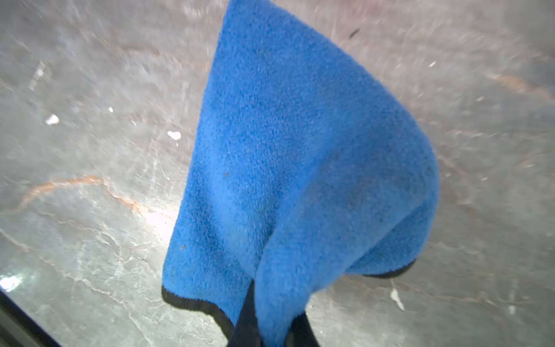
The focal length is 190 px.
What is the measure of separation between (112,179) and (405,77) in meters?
0.27

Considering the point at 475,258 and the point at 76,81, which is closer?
the point at 475,258

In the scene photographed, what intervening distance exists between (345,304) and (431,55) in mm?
209

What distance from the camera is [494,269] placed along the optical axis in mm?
151

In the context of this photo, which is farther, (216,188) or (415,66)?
(415,66)

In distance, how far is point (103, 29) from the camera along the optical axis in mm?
185

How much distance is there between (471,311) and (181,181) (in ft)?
0.82

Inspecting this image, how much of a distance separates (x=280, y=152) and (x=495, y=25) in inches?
9.08

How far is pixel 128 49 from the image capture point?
0.597 ft

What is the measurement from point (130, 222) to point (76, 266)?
59mm

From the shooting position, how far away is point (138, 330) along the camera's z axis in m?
0.16

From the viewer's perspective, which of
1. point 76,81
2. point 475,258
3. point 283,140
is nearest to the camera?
point 283,140

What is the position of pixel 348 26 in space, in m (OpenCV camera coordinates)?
(0.068, -0.122, 0.173)

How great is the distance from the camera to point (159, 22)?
183mm

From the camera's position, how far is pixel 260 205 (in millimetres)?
92

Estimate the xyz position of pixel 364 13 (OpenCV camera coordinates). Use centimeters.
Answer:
(8.3, -13.3, 17.3)

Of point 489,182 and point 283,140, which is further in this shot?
point 489,182

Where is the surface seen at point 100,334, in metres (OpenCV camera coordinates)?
(-0.144, 0.126, 0.162)

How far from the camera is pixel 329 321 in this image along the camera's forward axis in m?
0.15

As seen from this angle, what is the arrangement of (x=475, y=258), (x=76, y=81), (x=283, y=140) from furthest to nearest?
(x=76, y=81) > (x=475, y=258) > (x=283, y=140)

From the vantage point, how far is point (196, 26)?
0.18 meters

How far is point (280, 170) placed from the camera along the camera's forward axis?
90 mm
